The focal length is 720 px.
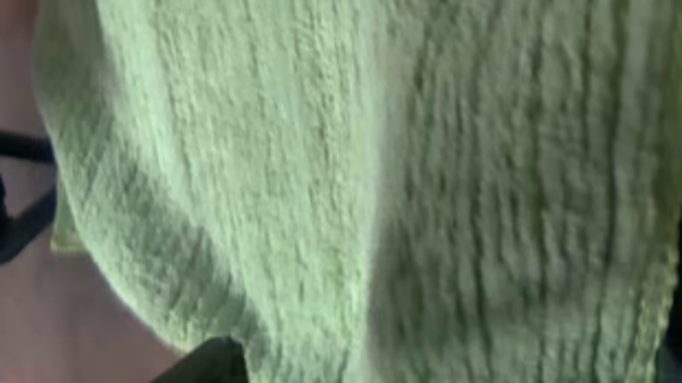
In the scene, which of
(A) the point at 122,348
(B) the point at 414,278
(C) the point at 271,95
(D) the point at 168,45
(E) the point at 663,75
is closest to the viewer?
(E) the point at 663,75

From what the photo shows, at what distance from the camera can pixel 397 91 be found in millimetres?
109

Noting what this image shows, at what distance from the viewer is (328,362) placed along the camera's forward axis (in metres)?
0.170

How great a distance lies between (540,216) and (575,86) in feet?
0.062

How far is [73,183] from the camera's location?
27.0cm

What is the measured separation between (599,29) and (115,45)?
0.196m

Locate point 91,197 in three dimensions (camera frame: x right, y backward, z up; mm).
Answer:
(-83, -258, -1)

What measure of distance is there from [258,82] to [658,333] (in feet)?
0.341

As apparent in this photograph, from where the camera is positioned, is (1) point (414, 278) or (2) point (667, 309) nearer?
(2) point (667, 309)

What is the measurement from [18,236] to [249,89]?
20.6 cm

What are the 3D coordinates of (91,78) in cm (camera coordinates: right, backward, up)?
(-9.0, -27.5, 4.2)

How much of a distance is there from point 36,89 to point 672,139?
0.285m

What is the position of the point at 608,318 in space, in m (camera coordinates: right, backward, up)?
(0.035, -0.092, -0.017)

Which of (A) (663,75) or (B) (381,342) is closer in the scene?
(A) (663,75)

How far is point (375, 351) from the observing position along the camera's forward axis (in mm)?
122

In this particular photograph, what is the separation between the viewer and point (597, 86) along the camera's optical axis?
83 millimetres

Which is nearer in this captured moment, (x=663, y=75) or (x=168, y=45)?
(x=663, y=75)

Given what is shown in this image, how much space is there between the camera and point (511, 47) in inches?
3.57

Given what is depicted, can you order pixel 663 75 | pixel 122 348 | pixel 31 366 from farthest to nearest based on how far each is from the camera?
pixel 31 366, pixel 122 348, pixel 663 75

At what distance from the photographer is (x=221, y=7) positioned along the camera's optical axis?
0.561ft

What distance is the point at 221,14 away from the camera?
0.563 ft

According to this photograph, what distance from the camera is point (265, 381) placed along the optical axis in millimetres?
186

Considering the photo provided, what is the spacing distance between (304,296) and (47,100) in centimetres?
18.1
